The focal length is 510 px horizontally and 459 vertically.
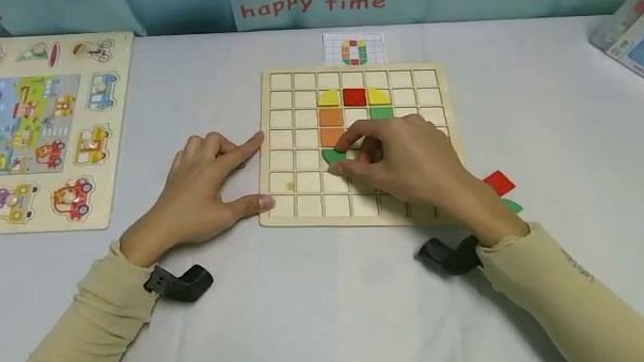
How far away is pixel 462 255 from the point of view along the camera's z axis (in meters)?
0.502

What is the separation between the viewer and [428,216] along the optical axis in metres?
0.555

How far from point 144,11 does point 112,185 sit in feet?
0.916

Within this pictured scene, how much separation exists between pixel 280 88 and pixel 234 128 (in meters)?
0.083

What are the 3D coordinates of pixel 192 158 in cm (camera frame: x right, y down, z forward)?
(-13.7, -2.6, 52.9)

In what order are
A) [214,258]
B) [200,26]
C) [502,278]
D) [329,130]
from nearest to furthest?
[502,278] → [214,258] → [329,130] → [200,26]

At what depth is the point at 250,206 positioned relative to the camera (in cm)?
53.4

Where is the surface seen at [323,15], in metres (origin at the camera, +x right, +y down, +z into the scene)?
(0.003, -0.237, 0.636)

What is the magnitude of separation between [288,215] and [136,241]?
16.0cm

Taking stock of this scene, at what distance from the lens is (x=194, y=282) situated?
0.490 meters

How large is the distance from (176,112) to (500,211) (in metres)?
0.369

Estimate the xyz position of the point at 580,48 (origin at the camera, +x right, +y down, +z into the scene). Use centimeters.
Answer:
(32.3, -18.7, 66.1)

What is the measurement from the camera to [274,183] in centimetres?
56.0

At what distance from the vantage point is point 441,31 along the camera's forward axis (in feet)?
2.176

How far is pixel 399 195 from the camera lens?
0.499m

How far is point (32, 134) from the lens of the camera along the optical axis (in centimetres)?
57.1

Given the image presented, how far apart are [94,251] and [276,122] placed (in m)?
0.255

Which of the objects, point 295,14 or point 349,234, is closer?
point 349,234

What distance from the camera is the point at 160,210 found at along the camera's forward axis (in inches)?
19.26

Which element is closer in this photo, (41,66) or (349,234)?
(349,234)

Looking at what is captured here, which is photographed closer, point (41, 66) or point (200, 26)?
point (41, 66)

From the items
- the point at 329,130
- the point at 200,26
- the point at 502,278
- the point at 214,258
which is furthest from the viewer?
the point at 200,26

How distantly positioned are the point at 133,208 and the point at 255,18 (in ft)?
0.984
